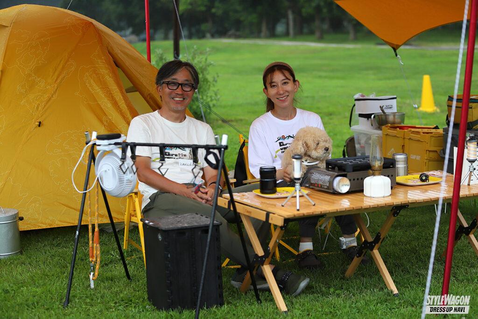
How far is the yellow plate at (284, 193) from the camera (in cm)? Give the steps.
Edge pixels: (256, 194), (308, 190)
Actual span ≈ 28.1 cm
Span in pixels = √((308 − 256)² + (194 − 190)²) = 52 px
Focal length ≈ 630 px
Depth = focal length × actual span / span in pixels = 630 × 28.1 / 52 = 340.4 cm
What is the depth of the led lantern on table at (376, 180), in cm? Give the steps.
Edge pixels: (377, 134), (377, 197)
Actual span ≈ 32.9 cm
Span in pixels = 197 − 134 = 63 px
Depth = focal length × actual span / span in pixels = 630 × 32.9 / 63 = 329.0 cm
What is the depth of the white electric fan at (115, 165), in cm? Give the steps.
Edge pixels: (120, 134), (122, 197)
Actual span ≈ 30.6 cm
Span in pixels = √((122 − 120)² + (197 − 134)²) = 63 px
Depth = focal length × actual span / span in pixels = 630 × 30.6 / 63 = 306.0 cm
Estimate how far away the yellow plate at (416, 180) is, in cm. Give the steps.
Edge pixels: (395, 181), (441, 178)
Actual span ≈ 26.6 cm
Span in pixels = √((441 − 395)² + (181 − 178)²) = 46 px
Depth = focal length × actual span / span in pixels = 630 × 26.6 / 46 = 364.3 cm
